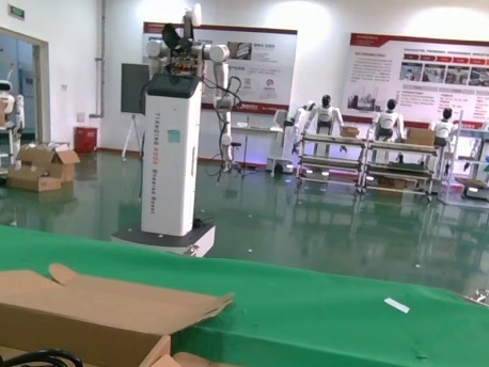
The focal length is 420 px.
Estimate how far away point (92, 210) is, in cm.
410.4
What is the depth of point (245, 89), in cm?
646.3
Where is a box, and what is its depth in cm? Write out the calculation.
Position in the image: (417, 136)
Edge pixels: (407, 136), (434, 138)
Size in the image = sqrt((434 - 407)^2 + (138 - 136)^2) = 27 px
Real size ≈ 35.3 cm
Distance from the camera = focal length * real size / size in the image = 420 * 35.3 / 27 = 549.1 cm
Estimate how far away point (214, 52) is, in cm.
245.7
